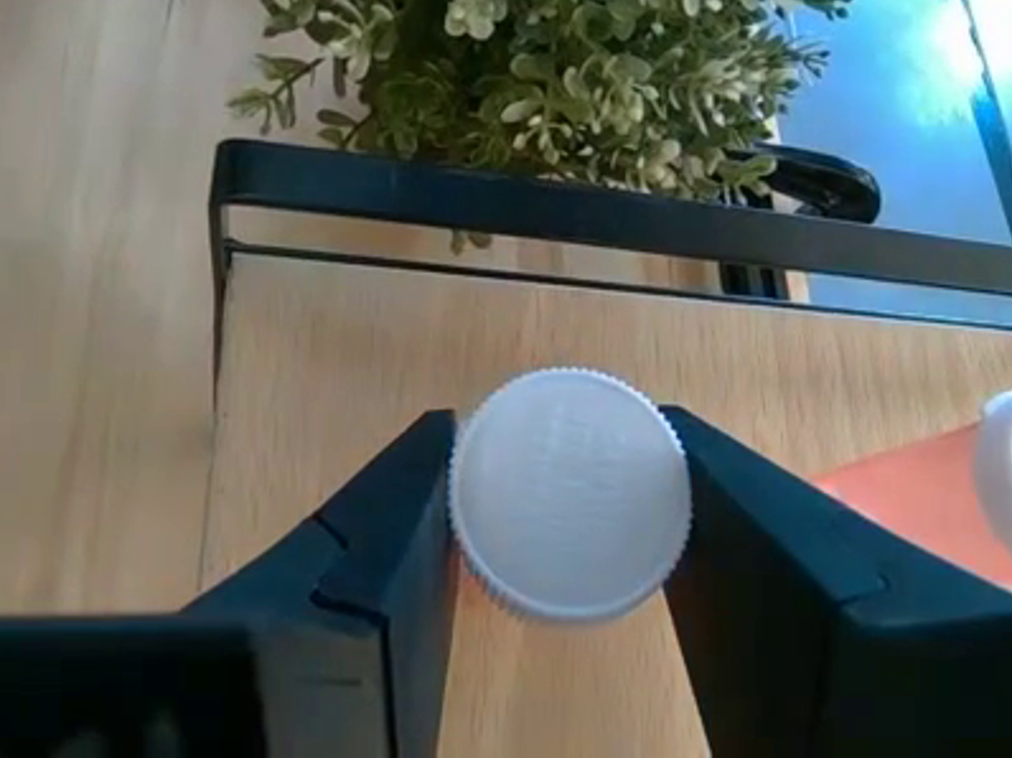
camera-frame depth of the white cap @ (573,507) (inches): 3.3
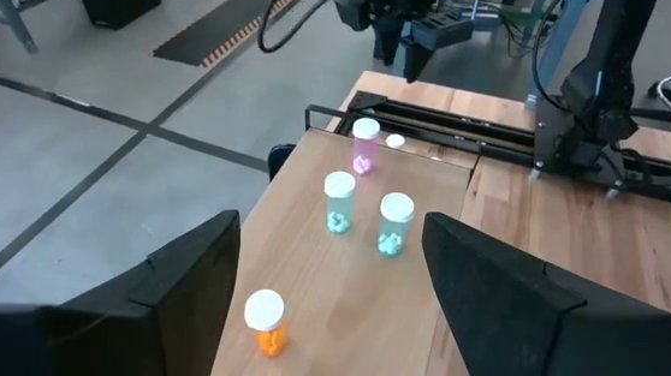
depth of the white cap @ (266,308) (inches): 10.3
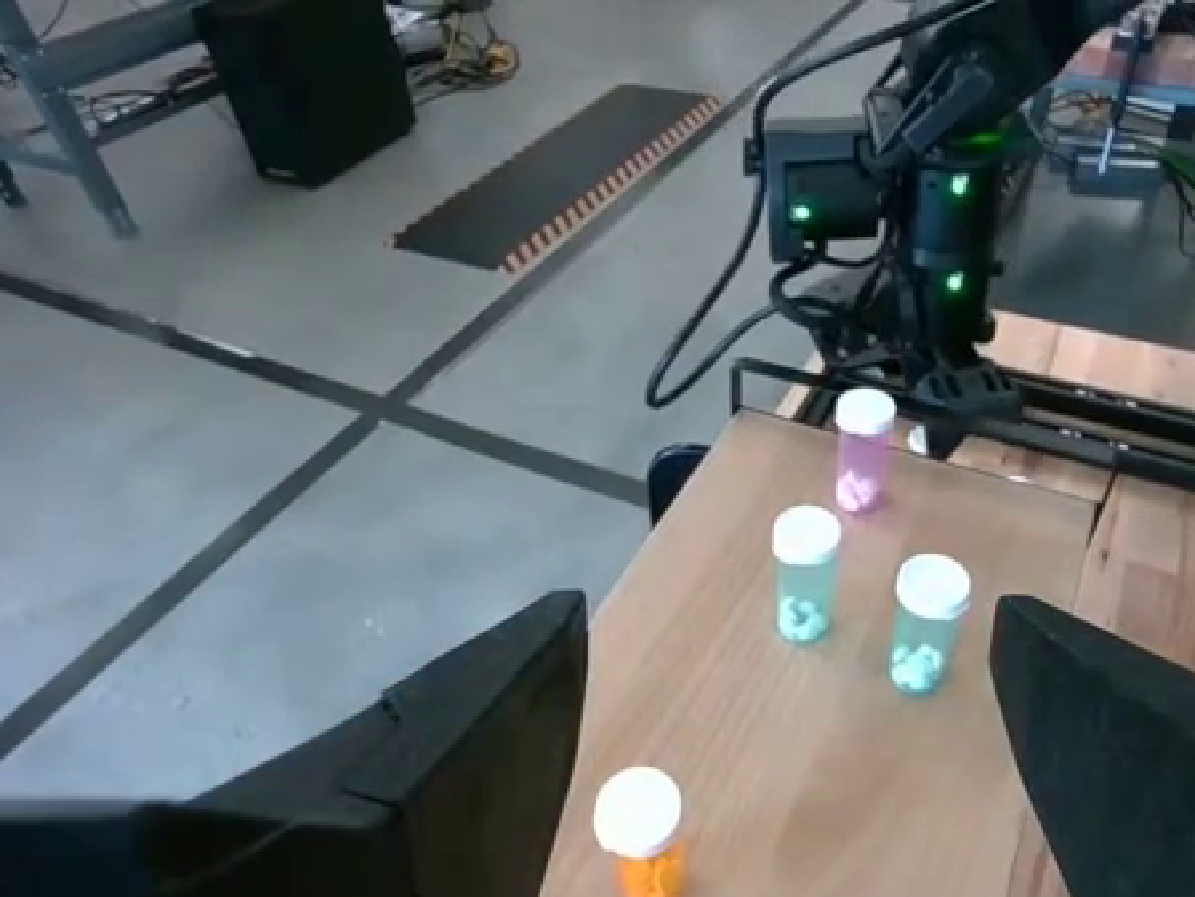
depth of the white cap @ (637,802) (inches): 10.3
